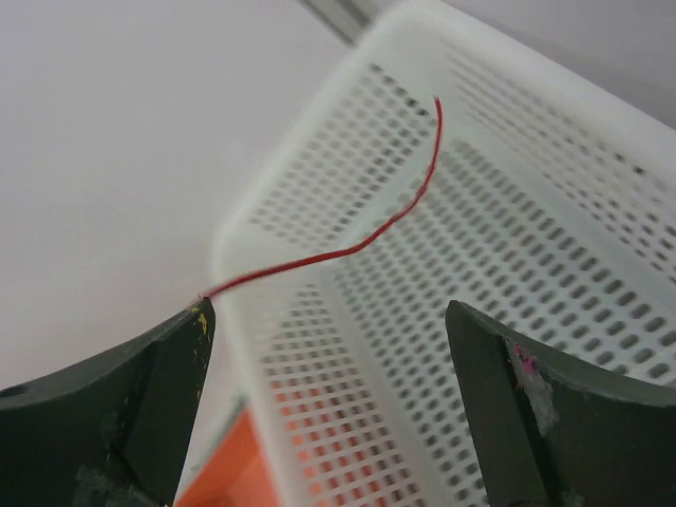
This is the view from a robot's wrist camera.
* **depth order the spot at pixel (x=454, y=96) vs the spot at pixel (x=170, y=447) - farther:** spot at pixel (x=454, y=96)
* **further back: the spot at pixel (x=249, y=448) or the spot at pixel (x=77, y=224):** spot at pixel (x=249, y=448)
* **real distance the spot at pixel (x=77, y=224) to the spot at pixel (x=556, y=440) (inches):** 12.8
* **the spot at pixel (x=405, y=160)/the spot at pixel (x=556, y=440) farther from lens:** spot at pixel (x=405, y=160)
